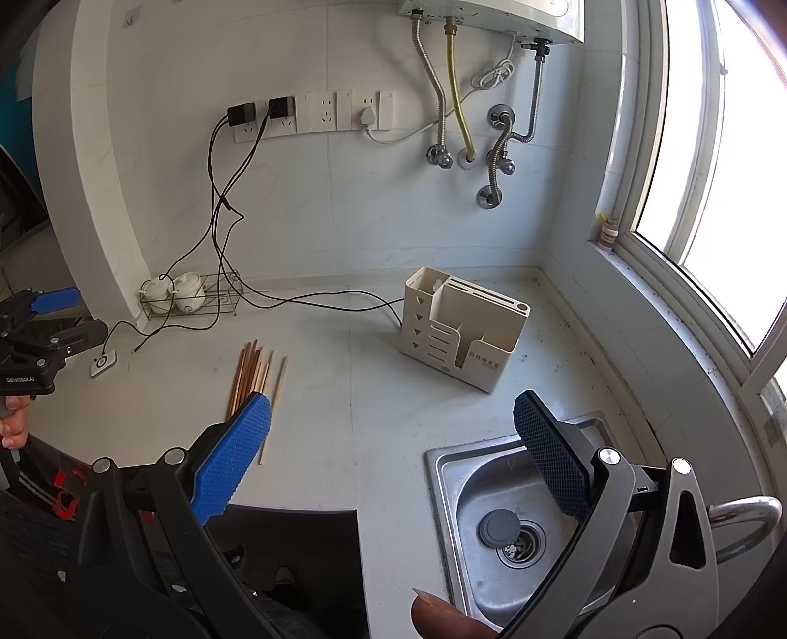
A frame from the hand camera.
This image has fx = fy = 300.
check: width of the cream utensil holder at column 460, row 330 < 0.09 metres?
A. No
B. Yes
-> A.
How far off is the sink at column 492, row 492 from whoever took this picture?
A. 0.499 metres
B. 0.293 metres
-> A.
